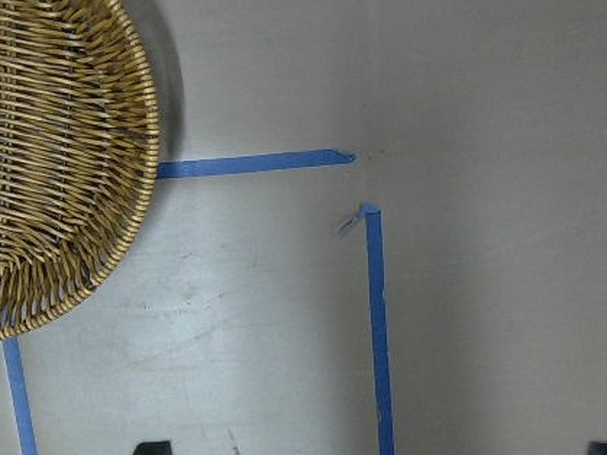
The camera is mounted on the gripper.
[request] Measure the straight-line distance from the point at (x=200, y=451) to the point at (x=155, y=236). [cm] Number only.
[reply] 14.8
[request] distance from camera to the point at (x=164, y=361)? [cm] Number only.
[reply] 43.3
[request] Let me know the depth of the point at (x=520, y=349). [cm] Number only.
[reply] 43.8
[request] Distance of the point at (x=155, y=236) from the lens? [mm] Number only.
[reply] 418
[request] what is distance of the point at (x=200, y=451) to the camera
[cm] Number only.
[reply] 44.5
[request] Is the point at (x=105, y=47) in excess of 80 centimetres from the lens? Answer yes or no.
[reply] no
